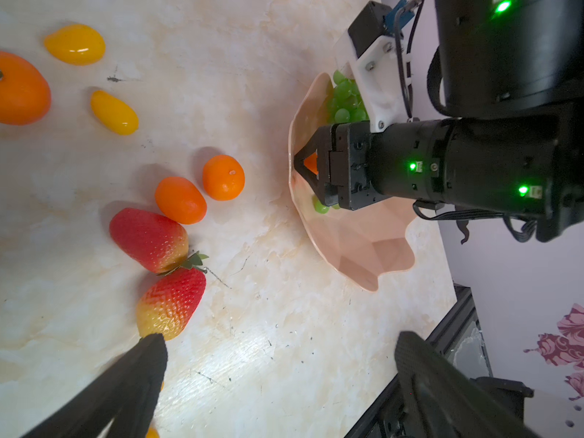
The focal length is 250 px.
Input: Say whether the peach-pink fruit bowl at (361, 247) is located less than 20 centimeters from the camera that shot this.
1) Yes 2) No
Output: 2)
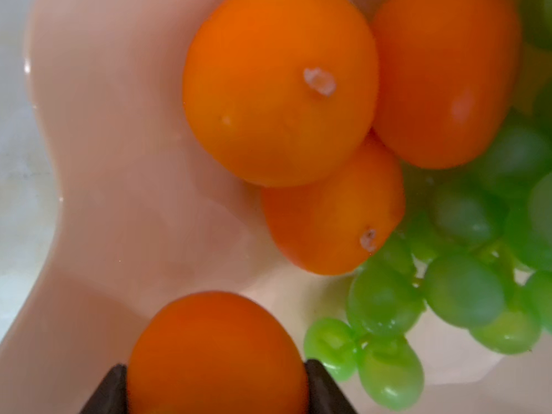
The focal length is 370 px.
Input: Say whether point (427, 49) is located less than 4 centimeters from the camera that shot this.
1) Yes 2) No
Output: 2)
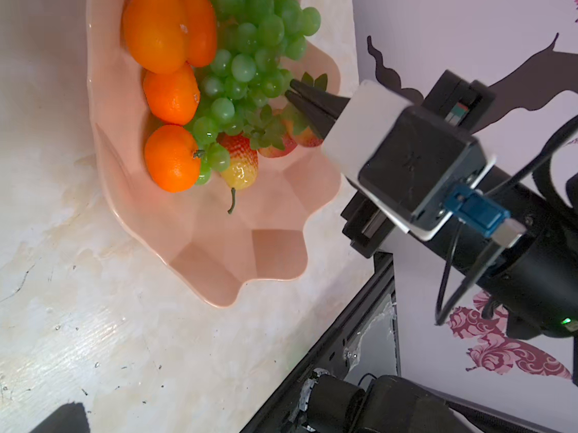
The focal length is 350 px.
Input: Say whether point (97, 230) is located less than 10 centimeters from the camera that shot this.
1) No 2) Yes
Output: 1)
